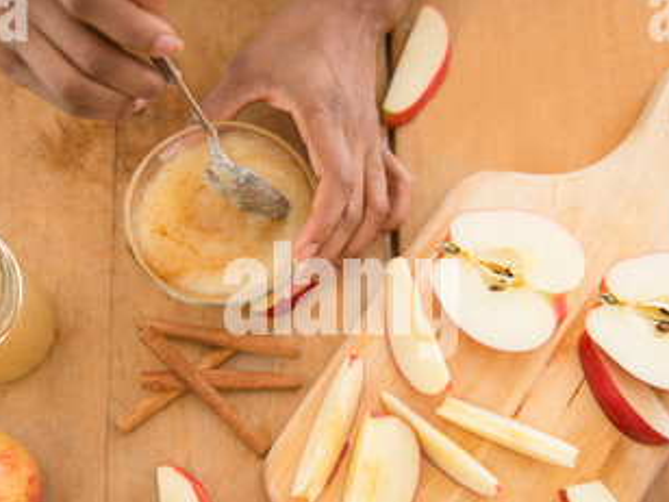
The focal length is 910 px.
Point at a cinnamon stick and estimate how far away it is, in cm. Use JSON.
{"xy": [224, 337], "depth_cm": 43.5}
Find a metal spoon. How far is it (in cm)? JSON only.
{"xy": [226, 168], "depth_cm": 38.4}
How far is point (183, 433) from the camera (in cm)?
43.3
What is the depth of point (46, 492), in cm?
42.5
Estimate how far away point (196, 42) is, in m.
0.473
